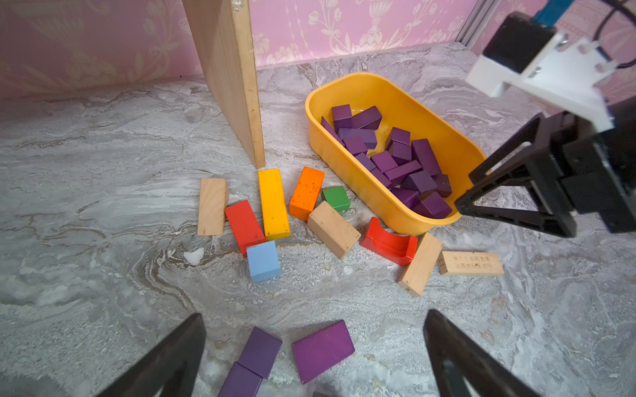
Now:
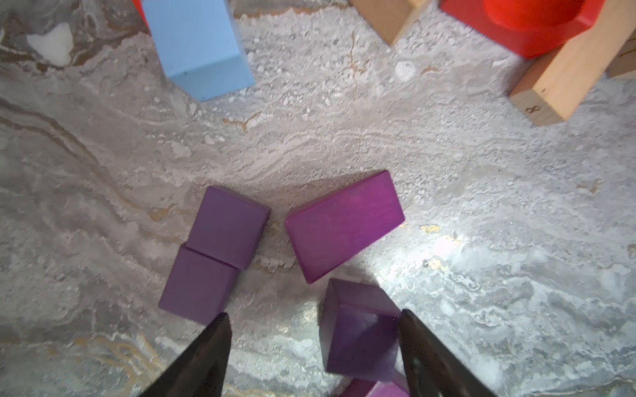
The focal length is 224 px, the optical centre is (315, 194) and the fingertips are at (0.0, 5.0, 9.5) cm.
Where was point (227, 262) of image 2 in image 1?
[258, 373]
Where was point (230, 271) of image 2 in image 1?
[259, 379]
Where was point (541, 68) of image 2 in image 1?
[405, 271]
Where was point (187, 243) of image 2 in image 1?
[238, 361]
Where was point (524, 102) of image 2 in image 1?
[403, 286]
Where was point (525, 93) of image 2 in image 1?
[401, 282]
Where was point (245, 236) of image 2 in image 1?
[269, 356]
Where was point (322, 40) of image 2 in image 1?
[310, 256]
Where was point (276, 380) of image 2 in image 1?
out of view
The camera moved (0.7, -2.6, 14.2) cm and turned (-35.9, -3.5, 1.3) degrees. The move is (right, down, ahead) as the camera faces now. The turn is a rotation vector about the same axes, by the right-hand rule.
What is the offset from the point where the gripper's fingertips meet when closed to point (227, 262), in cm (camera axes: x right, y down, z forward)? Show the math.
Same point in image 1: (258, 373)
Lens distortion: small
Corrected for the turn = (258, 373) rotated by (35.9, 3.5, -1.3) degrees = (285, 205)
Disparity in x = 285 - 227 = 58 px
Pixels from centre = 285 - 315 = -30 px
Depth = (focal length · move right - pixels from centre · move ahead) / disparity = (224 · 0.7 - (-30) · 14.2) / 58 = (156.8 - (-426)) / 58 = 582.8 / 58 = 10.0 cm
Right of the camera ≈ -4.0 cm
Down from the camera ≈ 2.9 cm
Offset = (right, down, depth) - fingertips = (-4.0, 2.9, 10.0) - (0.0, 5.0, 9.5) = (-4.0, -2.1, 0.5) cm
Would the fingertips close on that exact spot? maybe
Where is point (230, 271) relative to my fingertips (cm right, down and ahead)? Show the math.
Same point in image 1: (259, 379)
Lens distortion: small, but non-square pixels can throw off triangulation
Depth by eye ≈ 10.7 cm
Right of the camera ≈ -4.1 cm
Down from the camera ≈ 3.4 cm
Offset = (right, down, depth) - fingertips = (-4.1, 3.4, 10.7) - (0.0, 5.0, 9.5) = (-4.1, -1.6, 1.2) cm
Would the fingertips close on that exact spot? no
